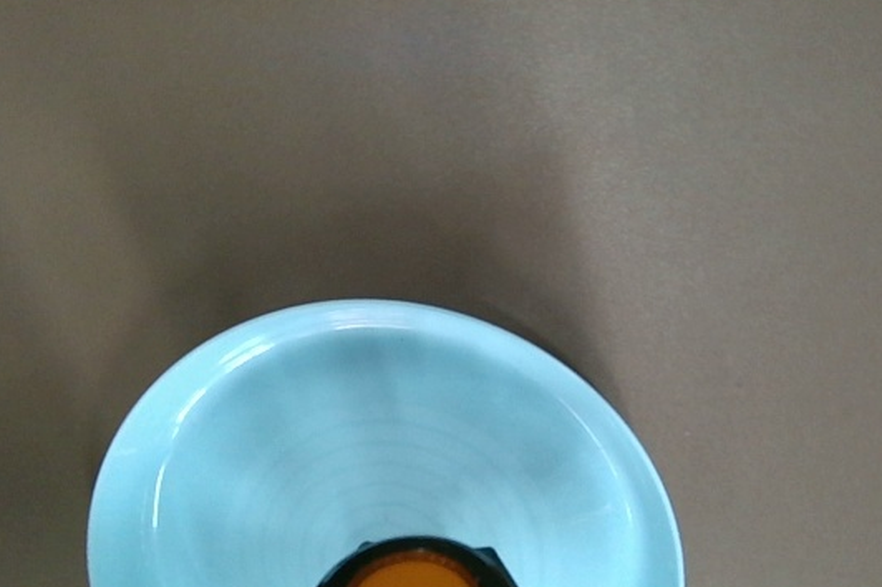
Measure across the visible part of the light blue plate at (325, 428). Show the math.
Real span ≈ 16.5 cm
Edges: (102, 469), (656, 473)
Span in the image = sqrt((656 - 102)^2 + (473 - 469)^2) = 554 px
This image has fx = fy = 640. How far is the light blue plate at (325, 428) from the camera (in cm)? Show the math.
Depth = focal length * real span / span in the image = 640 * 16.5 / 554 = 19.1 cm
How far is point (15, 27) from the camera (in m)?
0.179
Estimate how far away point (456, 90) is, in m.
0.177
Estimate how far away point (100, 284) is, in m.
0.196
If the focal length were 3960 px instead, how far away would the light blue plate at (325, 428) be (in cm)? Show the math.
Depth = focal length * real span / span in the image = 3960 * 16.5 / 554 = 117.9 cm
